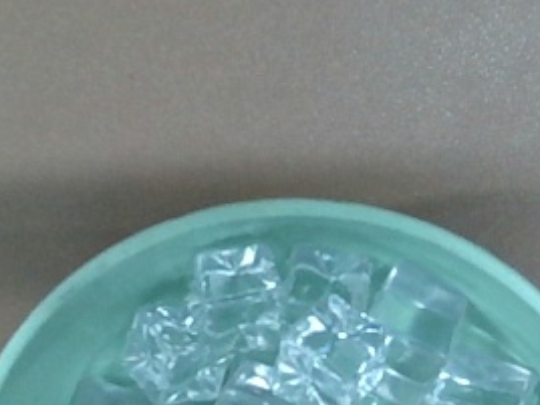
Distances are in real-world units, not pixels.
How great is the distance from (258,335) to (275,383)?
0.012 metres

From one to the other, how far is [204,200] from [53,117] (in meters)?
0.042

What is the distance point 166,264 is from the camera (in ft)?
0.557

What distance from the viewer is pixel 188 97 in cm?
19.8

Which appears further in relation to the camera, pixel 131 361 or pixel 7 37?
pixel 7 37

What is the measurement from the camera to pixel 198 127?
0.651 feet

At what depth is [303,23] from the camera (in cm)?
19.3

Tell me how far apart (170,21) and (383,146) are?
0.060 m

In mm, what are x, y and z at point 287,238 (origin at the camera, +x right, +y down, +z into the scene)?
(4, 8, 167)

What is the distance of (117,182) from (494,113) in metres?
0.095

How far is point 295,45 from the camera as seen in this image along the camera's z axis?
0.635 ft

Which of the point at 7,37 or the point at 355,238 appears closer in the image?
the point at 355,238

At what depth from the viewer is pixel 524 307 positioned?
14.9 cm

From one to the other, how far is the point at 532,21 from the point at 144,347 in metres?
0.120

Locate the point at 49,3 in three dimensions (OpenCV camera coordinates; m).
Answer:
(-0.052, -0.048, 0.201)

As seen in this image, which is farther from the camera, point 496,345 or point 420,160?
point 420,160

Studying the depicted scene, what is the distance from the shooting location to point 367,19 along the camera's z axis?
0.191 meters

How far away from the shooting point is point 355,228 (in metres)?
0.156

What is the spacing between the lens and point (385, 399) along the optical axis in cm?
17.5

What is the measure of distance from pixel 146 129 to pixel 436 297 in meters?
0.083

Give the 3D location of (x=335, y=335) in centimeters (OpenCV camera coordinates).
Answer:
(1.5, 3.0, 17.4)
